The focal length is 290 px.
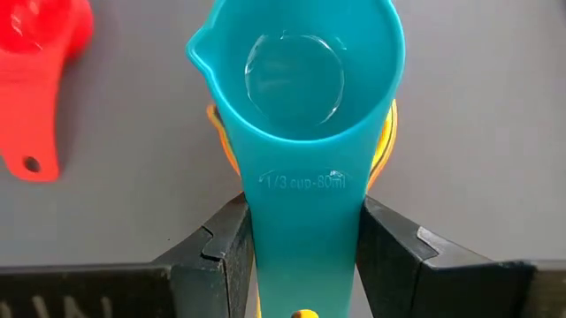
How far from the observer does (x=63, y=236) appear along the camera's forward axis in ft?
0.595

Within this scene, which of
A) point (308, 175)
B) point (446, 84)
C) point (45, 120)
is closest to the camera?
point (308, 175)

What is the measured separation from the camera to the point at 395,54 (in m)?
0.082

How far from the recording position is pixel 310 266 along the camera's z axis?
0.324ft

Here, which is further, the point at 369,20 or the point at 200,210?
the point at 200,210

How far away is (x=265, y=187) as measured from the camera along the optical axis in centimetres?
8.6

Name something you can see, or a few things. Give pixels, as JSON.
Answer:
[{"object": "yellow cup", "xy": [387, 132]}]

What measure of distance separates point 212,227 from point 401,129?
17.1 cm

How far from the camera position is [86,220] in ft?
0.602

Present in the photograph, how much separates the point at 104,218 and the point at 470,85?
274mm

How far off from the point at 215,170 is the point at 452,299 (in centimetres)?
16.2

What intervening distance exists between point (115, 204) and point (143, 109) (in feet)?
0.214

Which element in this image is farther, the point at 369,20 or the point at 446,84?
the point at 446,84

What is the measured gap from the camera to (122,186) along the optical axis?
188 millimetres

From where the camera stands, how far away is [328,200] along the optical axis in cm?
8.6

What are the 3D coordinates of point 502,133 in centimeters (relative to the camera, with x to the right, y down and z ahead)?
(16.3, -1.8, 21.0)

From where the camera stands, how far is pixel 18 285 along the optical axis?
0.111 ft

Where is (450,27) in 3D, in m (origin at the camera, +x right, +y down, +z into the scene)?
(0.129, -0.100, 0.218)
